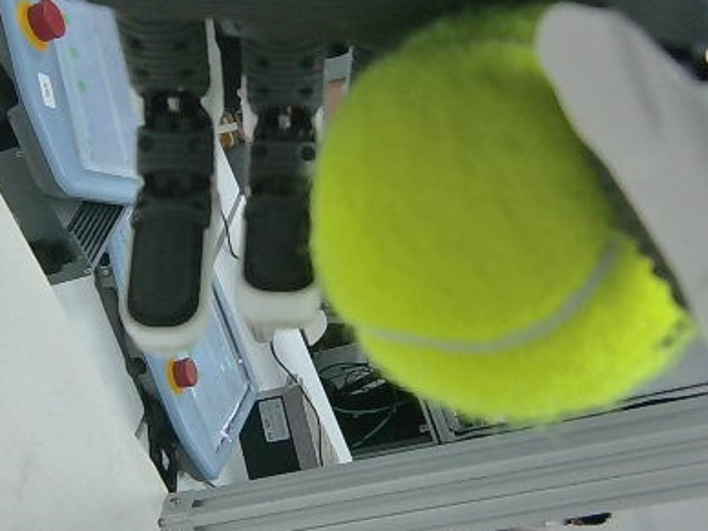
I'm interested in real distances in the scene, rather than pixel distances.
1. Q: distance between the spot at pixel column 657, row 62 and the spot at pixel column 519, row 283? No need to be exact.
Approx. 3cm.
2. In the actual world, the spot at pixel column 114, row 137 is how far from the spot at pixel column 194, row 340? No need to be exact.
Approx. 56cm.
3. Say how far the spot at pixel column 612, row 462 is from the spot at pixel column 70, row 520. No need to be exact.
Approx. 35cm.
4. Is the spot at pixel column 612, row 462 nearer the camera than the spot at pixel column 519, row 283, or is it the reverse?
The spot at pixel column 519, row 283.
5. Could you figure out which of the spot at pixel column 194, row 340 and the spot at pixel column 657, row 62 is farther away?
The spot at pixel column 194, row 340.
6. Compute the depth of the spot at pixel column 70, row 520 in camera coordinates. No need to be exact.
Approx. 53cm.
